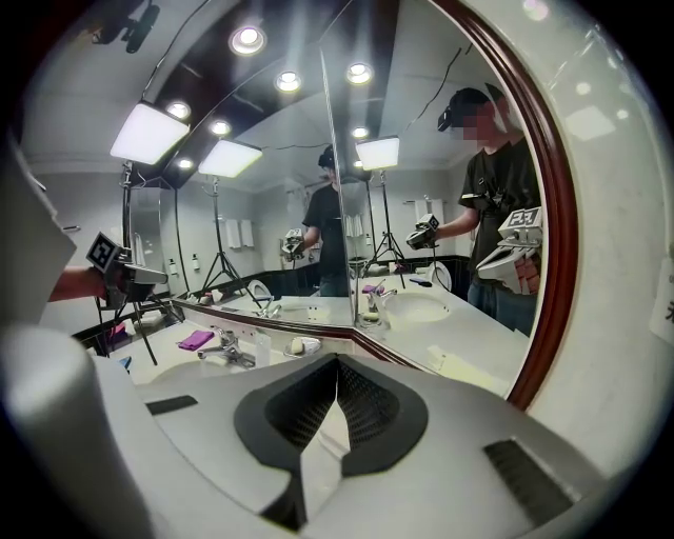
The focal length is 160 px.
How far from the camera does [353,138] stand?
1247 mm

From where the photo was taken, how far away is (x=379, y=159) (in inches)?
41.44

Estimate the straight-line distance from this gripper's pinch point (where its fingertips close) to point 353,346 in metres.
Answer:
0.35

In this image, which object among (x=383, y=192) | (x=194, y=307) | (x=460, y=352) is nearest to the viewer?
(x=460, y=352)

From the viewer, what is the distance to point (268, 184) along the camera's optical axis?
2011 millimetres

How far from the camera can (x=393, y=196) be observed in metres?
1.90

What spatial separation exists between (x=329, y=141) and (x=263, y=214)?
4.563 feet

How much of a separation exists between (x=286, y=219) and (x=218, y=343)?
182.6 centimetres

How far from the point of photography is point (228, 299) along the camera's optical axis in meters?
1.32

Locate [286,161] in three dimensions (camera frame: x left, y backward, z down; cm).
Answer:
(57.8, -152.5, -126.6)

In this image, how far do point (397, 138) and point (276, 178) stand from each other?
1.70 m

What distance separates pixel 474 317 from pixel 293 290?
212.3 centimetres

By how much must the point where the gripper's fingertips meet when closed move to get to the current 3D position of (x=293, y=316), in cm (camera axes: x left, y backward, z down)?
(16.3, -47.0, 11.0)

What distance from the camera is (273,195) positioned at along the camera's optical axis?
6.670ft

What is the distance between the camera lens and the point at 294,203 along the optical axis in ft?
7.05

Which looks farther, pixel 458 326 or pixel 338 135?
pixel 338 135

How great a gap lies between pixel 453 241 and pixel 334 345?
7.727 ft

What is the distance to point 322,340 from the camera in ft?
1.47

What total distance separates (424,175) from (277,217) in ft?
6.89

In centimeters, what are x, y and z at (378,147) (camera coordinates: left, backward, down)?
(-27.5, -89.7, -85.8)

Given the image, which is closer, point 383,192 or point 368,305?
point 368,305

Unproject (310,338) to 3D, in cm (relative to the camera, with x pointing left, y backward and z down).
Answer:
(8.5, -45.8, 19.8)

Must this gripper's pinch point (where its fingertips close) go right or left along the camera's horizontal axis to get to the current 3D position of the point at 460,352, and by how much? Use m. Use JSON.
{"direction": "right", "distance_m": 0.397}

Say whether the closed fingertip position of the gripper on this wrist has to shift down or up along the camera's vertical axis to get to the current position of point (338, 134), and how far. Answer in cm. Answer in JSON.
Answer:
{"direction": "up", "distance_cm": 132.7}

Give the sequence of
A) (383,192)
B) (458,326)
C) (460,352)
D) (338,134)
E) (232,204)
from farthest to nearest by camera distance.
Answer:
(232,204) → (383,192) → (338,134) → (458,326) → (460,352)

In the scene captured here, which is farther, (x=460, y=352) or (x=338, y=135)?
(x=338, y=135)

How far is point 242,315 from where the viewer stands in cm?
56.7
